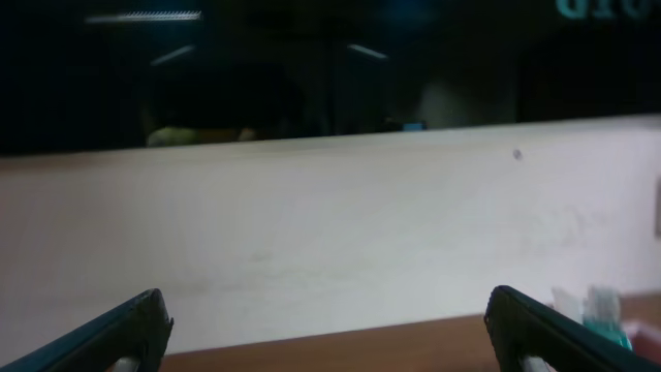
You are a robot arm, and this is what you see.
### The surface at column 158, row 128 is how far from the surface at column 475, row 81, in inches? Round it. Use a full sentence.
The surface at column 475, row 81 and the surface at column 158, row 128 sit about 25 inches from each other.

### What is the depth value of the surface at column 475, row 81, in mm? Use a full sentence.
From the viewpoint of this photo, the surface at column 475, row 81 is 684 millimeters away.

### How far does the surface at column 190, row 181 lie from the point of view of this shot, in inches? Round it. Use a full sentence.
The surface at column 190, row 181 sits 24 inches from the camera.

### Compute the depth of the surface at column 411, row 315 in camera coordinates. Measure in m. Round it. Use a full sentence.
The camera is separated from the surface at column 411, row 315 by 0.69 meters.

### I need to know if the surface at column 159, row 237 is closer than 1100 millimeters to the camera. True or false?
True.

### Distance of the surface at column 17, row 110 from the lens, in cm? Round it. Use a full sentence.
The z-distance from the camera to the surface at column 17, row 110 is 58 centimeters.

